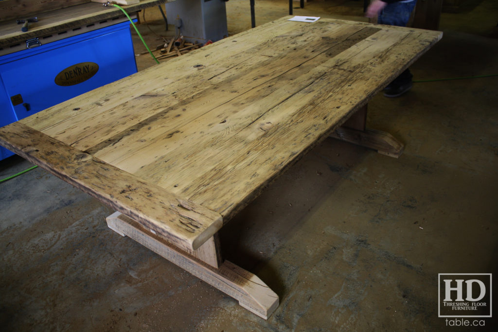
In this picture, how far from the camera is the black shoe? 3.50 m
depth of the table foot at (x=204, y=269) 2.22 m
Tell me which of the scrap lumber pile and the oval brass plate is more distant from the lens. the scrap lumber pile
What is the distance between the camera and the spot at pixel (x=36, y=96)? 2.93 m
